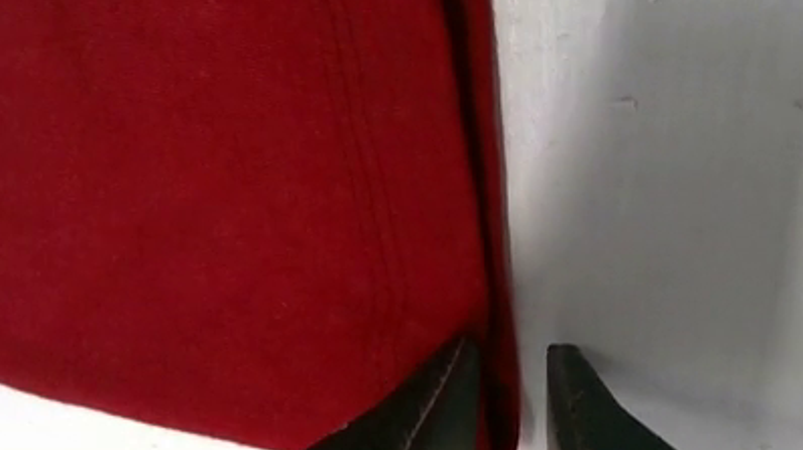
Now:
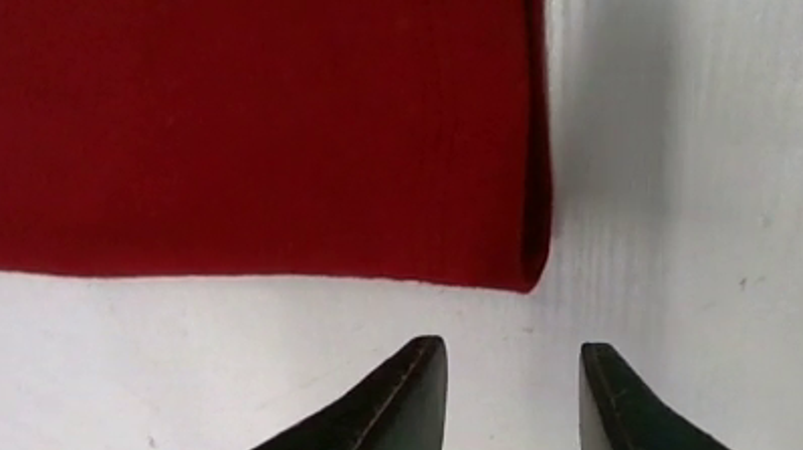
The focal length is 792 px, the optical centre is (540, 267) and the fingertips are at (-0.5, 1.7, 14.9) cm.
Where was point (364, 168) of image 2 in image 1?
[309, 340]
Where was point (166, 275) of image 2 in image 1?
[116, 413]
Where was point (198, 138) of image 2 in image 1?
[141, 281]
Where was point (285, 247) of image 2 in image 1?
[232, 411]
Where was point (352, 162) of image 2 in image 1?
[296, 332]
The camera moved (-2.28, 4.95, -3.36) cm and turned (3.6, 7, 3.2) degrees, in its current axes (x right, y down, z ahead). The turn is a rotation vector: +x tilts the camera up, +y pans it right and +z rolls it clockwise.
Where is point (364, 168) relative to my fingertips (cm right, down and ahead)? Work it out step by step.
In image 1: (309, 340)
Lens distortion: small
With the camera's turn undone = (309, 340) rotated by (-3.6, -7, -3.2) degrees = (203, 411)
Disparity in y = 411 - 168 = 243 px
Pixels from centre = 411 - 267 = 144 px
Depth = (focal length * move down - pixels from centre * move ahead) / disparity = (792 * 4.95 - 144 * (-3.36)) / 243 = (3920.4 - (-483.84)) / 243 = 4404.24 / 243 = 18.1 cm
Right of the camera = (x - centre x) * depth / focal length = (364 - 540) * 18.1 / 792 = -4.0 cm
Down from the camera = (y - centre y) * depth / focal length = (168 - 267) * 18.1 / 792 = -2.3 cm
Offset = (right, down, depth) - fingertips = (-4.0, -2.3, 18.1) - (-0.5, 1.7, 14.9) = (-3.5, -4.0, 3.2) cm
Is that point where the fingertips would close? no
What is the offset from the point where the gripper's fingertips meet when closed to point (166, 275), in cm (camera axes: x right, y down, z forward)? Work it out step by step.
In image 1: (116, 413)
Lens distortion: small
With the camera's turn undone = (116, 413) rotated by (-3.6, -7, -3.2) degrees = (-14, 508)
Disparity in y = 508 - 275 = 233 px
Pixels from centre = 508 - 267 = 241 px
Depth = (focal length * move down - pixels from centre * move ahead) / disparity = (792 * 4.95 - 241 * (-3.36)) / 233 = (3920.4 - (-809.76)) / 233 = 4730.16 / 233 = 20.3 cm
Right of the camera = (x - centre x) * depth / focal length = (166 - 540) * 20.3 / 792 = -9.6 cm
Down from the camera = (y - centre y) * depth / focal length = (275 - 267) * 20.3 / 792 = 0.2 cm
Offset = (right, down, depth) - fingertips = (-9.6, 0.2, 20.3) - (-0.5, 1.7, 14.9) = (-9.1, -1.5, 5.4) cm
Is that point where the fingertips would close? no
